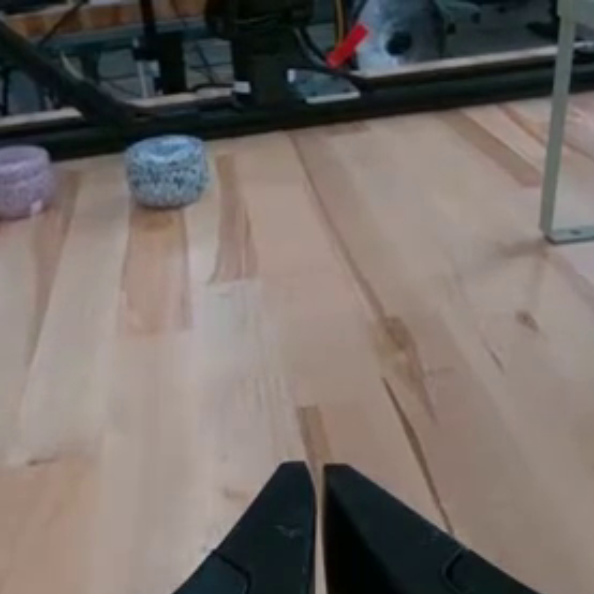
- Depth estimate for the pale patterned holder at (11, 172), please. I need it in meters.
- 0.517 meters
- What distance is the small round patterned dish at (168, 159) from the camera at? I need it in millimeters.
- 502 millimeters
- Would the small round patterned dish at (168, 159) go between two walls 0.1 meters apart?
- yes
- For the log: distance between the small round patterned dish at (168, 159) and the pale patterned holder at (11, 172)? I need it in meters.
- 0.120 meters
